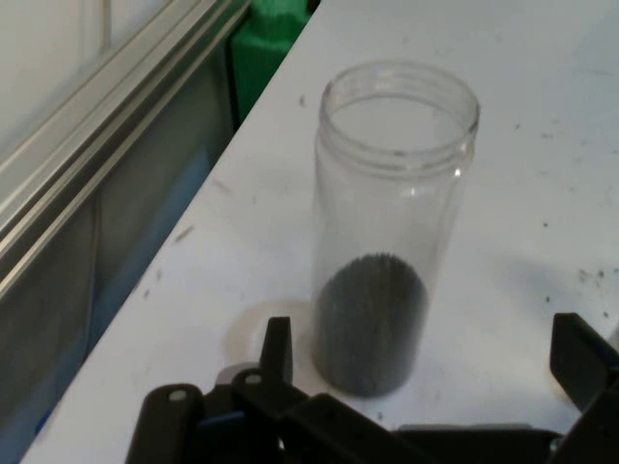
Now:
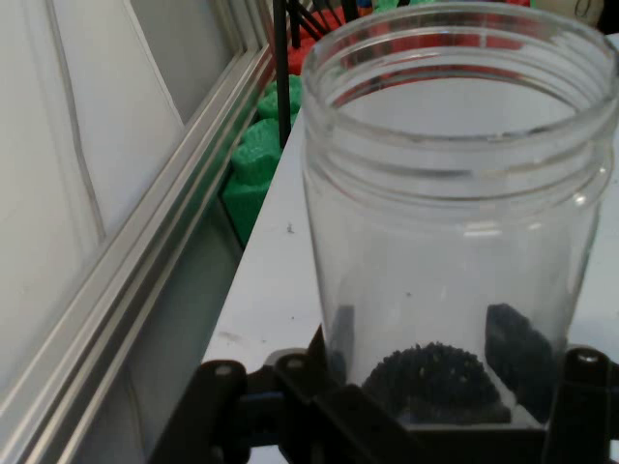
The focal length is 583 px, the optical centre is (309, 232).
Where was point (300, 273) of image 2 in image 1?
[302, 148]
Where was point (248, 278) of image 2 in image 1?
[250, 137]
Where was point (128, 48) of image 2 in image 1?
out of view
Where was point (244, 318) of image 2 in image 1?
[239, 174]
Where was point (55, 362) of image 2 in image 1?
[41, 158]
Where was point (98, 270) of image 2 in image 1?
[97, 78]
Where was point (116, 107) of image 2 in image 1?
out of view
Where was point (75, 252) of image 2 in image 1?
[76, 52]
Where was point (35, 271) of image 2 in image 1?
[34, 59]
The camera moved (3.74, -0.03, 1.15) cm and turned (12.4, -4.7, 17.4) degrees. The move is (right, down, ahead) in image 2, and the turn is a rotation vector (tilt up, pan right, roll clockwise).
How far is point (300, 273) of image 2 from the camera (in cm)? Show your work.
Match in image 1: (302, 148)
Lens distortion: small
With the camera's turn undone = (302, 148) rotated by (-12.4, 4.7, -17.4) degrees = (344, 272)
Parallax in x = 344 - 300 = 44 px
Pixels from centre = 344 - 309 = 35 px
Depth = (focal length * move right - pixels from centre * move ahead) / parallax = (583 * 3.74 - 35 * 1.15) / 44 = (2180.42 - 40.25) / 44 = 2140.17 / 44 = 48.6 cm
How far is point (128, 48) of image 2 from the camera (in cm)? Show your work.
Match in image 1: out of view, so can't triangulate
Depth by eye ≈ 74.4 cm
